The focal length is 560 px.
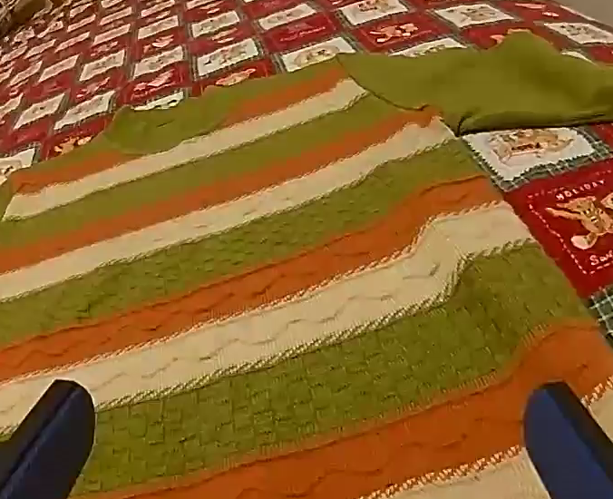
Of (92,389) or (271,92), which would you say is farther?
(271,92)

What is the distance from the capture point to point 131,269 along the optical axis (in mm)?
341

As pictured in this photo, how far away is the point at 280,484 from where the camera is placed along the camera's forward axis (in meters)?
0.21

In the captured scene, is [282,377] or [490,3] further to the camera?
[490,3]

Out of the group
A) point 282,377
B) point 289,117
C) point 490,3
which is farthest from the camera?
point 490,3

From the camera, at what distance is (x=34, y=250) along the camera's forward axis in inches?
15.59

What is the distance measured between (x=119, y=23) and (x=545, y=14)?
79.5 cm

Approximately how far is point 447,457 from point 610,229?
15.8cm

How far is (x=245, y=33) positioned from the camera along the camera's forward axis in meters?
0.71

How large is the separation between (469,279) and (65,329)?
0.751 feet

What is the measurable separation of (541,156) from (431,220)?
10.6 centimetres

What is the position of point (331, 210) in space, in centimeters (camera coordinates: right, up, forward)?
(1.5, 2.3, 33.5)

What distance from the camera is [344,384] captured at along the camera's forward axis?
238 mm

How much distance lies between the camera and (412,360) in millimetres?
238

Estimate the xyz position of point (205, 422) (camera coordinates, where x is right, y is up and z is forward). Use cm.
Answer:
(-4.5, -7.7, 24.0)

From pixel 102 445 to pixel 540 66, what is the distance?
40.0cm

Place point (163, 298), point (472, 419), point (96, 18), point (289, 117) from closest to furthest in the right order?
point (472, 419) < point (163, 298) < point (289, 117) < point (96, 18)

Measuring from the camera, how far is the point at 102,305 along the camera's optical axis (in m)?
0.32

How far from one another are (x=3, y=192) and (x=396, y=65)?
1.303 ft

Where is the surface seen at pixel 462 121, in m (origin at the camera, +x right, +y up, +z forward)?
(0.111, 0.091, 0.382)

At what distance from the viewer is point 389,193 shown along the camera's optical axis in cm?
32.8

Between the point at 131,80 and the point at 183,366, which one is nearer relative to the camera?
the point at 183,366

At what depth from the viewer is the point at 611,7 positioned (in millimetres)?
1462
